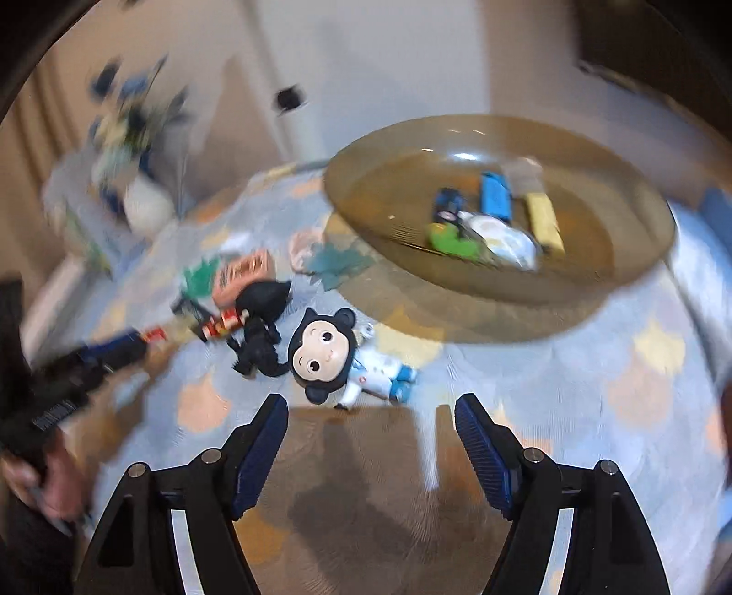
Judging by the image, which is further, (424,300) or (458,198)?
(458,198)

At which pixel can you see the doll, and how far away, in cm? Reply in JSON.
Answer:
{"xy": [341, 362], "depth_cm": 13.8}

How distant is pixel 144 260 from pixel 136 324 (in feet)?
0.610

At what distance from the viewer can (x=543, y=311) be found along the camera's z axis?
0.521ft

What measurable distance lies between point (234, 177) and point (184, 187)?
0.152 m

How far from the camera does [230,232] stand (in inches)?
12.33

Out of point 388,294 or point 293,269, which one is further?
point 293,269

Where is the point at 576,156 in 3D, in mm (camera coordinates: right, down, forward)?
(212, -169, 193)

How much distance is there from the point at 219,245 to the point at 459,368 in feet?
0.995

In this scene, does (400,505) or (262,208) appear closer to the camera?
(400,505)

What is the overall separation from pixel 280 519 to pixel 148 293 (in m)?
0.327

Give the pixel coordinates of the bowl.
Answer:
[640,256]

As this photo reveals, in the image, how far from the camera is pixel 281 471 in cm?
13.7

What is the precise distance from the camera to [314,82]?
290 mm

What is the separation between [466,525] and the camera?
0.102m

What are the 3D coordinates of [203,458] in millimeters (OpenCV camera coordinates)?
(-50, 41, 67)

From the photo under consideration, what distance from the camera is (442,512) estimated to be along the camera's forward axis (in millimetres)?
108

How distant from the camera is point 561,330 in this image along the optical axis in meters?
0.148

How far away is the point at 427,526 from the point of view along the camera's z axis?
10.6cm
